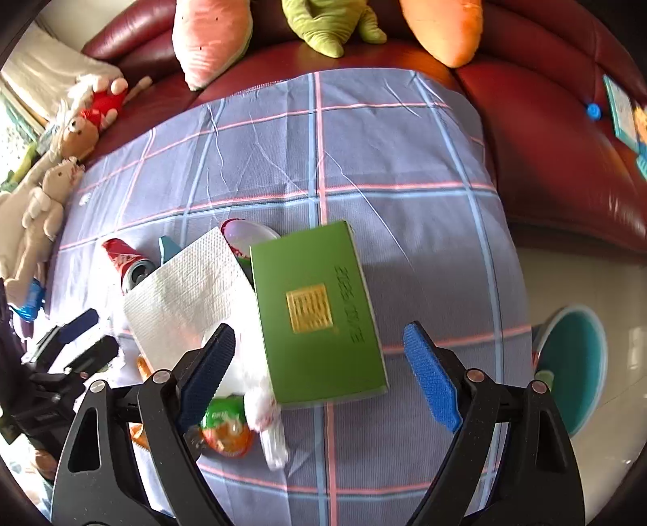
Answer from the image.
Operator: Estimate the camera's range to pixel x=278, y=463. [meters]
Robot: 0.167 meters
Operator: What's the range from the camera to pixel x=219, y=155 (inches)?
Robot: 12.3 inches
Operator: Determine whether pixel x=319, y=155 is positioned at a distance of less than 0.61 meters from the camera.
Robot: Yep
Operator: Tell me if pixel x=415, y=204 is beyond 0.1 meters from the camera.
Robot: Yep
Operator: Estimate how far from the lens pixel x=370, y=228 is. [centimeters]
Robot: 24.0 centimeters
